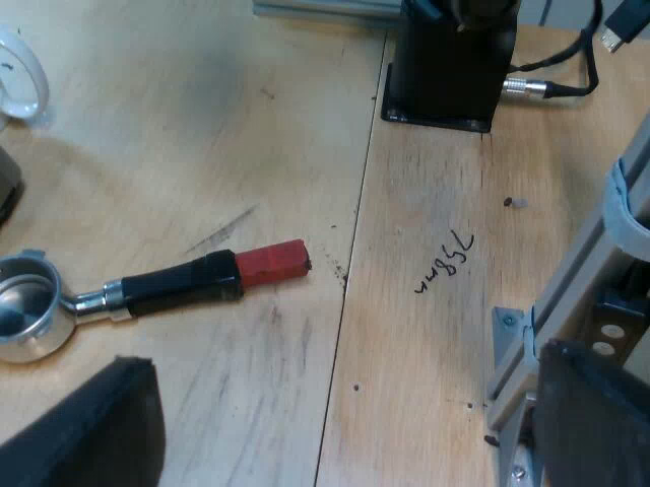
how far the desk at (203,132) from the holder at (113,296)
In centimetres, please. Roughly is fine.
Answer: ~18 cm
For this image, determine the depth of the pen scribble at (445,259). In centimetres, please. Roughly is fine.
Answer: ~44 cm
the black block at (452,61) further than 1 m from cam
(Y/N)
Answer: N
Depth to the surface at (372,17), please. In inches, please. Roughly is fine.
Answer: ~24 in
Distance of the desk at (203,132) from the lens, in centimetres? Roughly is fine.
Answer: ~51 cm
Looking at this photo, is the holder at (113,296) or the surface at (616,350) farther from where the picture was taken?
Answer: The holder at (113,296)
